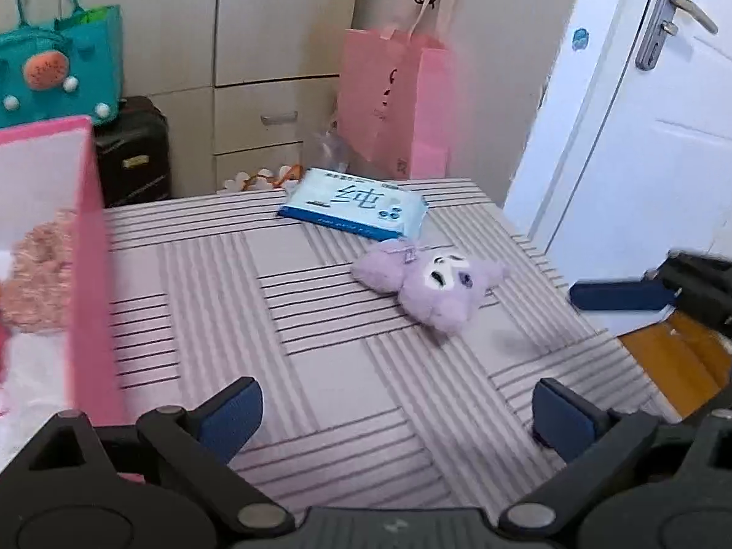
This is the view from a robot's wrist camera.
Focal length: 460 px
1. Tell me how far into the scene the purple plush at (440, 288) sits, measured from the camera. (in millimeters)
approximately 325 millimeters
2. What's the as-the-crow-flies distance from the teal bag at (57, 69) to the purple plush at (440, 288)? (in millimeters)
approximately 735 millimeters
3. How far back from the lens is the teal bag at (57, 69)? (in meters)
approximately 0.560 meters
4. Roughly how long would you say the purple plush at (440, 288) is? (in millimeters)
approximately 102 millimeters
